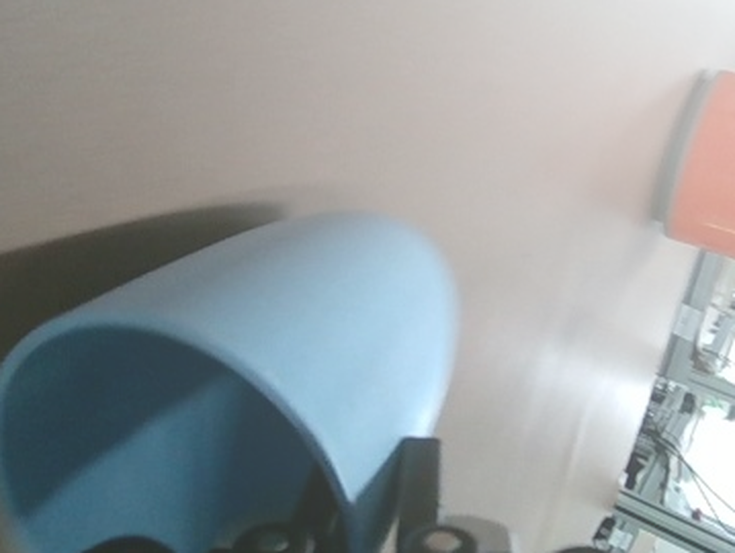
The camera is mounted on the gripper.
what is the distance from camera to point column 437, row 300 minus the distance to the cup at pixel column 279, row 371 Seen from the camera, point column 437, row 300 lies further off than the cup at pixel column 279, row 371 by about 6.1 cm.
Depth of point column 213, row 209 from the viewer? From where the picture was taken, point column 213, row 209 is about 20.3 cm away.
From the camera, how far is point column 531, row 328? Relative to the camera, point column 531, row 328 sits at a depth of 51.7 cm.
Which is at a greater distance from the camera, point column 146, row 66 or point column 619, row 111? Of the pair point column 146, row 66 and point column 619, row 111, the one farther out is point column 619, row 111.
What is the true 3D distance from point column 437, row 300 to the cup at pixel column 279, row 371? The actual distance between point column 437, row 300 and the cup at pixel column 279, row 371 is close to 7.0 cm.
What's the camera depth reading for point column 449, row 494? The depth of point column 449, row 494 is 48.1 cm.
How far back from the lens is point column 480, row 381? Point column 480, row 381 appears at a camera distance of 45.5 cm.
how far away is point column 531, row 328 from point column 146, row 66 The distance of point column 146, row 66 from point column 531, row 328 is about 39.0 cm.
